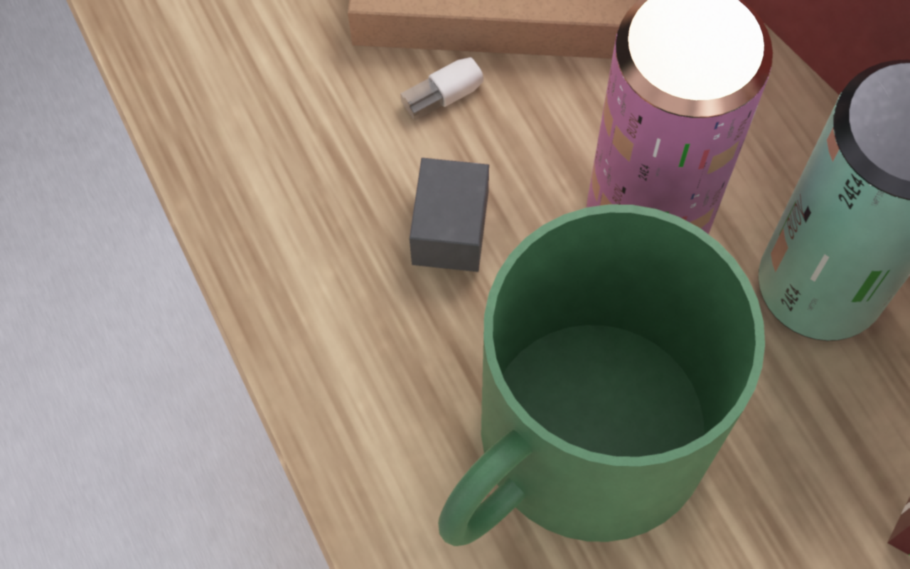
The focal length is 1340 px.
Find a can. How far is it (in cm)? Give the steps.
Location: (679, 105)
Endpoints: (607, 91), (750, 122)
Span in pixels = sqrt((750 - 607)**2 + (122 - 91)**2) = 146 px
Actual span ~ 5.1 cm
Depth = focal length * actual span / span in pixels = 1340 * 5.1 / 146 = 46.8 cm
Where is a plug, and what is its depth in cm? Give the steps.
Location: (442, 87)
Endpoints: (405, 107), (479, 68)
Span in pixels = sqrt((479 - 405)**2 + (107 - 68)**2) = 84 px
Actual span ~ 3.8 cm
Depth = focal length * actual span / span in pixels = 1340 * 3.8 / 84 = 60.6 cm
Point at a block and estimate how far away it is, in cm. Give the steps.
Location: (449, 214)
Endpoints: (442, 268), (455, 161)
Span in pixels = sqrt((455 - 442)**2 + (268 - 161)**2) = 108 px
Actual span ~ 4.4 cm
Depth = focal length * actual span / span in pixels = 1340 * 4.4 / 108 = 54.6 cm
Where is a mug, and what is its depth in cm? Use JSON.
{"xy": [607, 375], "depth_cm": 54.0}
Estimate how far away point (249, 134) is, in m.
0.59
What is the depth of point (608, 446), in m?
0.53
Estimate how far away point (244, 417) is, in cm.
151.9
